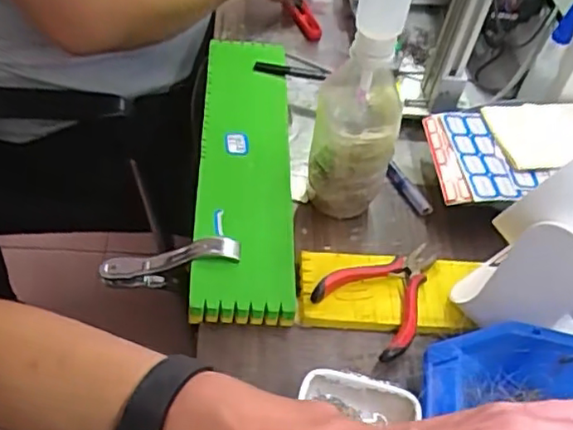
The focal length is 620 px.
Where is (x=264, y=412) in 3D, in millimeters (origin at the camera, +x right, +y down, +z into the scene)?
(-10, 87, 268)

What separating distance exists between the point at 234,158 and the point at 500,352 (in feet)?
0.94

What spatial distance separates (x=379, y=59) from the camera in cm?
45.9

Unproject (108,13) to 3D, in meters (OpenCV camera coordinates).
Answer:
(-0.169, -0.189, 0.602)

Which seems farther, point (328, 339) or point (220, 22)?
point (220, 22)

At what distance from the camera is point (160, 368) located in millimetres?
295

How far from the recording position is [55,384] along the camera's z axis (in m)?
0.30

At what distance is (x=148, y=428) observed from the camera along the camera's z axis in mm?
279

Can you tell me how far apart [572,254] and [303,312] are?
191mm

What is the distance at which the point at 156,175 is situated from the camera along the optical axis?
73.5 cm

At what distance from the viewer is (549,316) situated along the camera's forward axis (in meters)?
0.40

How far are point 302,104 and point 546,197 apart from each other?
37.0 cm

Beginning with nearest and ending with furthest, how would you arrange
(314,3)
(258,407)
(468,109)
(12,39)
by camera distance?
(258,407), (468,109), (12,39), (314,3)

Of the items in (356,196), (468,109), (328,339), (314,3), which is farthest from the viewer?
(314,3)

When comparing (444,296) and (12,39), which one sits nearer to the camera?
(444,296)

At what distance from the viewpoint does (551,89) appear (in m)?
0.62

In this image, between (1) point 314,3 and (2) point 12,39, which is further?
(1) point 314,3

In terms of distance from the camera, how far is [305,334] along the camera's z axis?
0.47 metres

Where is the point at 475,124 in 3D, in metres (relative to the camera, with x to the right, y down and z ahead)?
(0.175, -0.082, 0.598)

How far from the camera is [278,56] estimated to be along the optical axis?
680mm

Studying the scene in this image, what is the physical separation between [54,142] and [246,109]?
0.957 feet

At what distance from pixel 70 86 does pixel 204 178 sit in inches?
10.74

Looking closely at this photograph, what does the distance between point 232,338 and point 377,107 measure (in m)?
0.22
